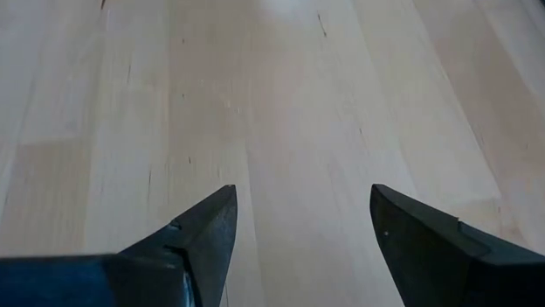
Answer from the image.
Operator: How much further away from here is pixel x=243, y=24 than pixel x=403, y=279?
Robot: About 120 mm
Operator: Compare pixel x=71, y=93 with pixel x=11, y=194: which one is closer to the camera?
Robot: Pixel x=11, y=194
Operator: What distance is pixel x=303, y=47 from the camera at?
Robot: About 192 mm
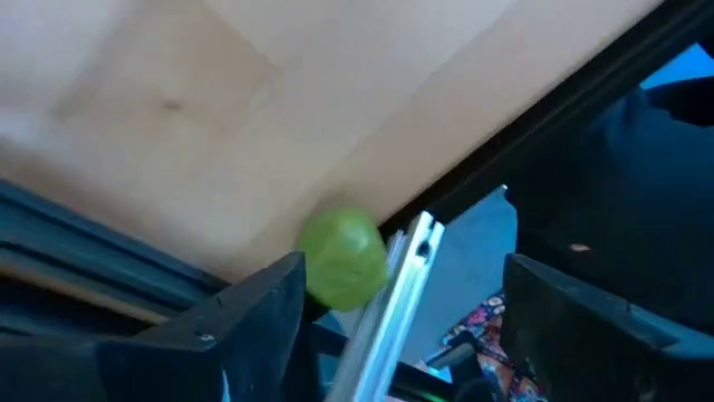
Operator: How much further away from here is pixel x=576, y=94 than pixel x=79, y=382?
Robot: About 153 mm
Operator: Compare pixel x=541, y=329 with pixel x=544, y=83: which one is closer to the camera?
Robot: Pixel x=541, y=329
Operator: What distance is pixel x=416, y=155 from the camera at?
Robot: About 210 mm
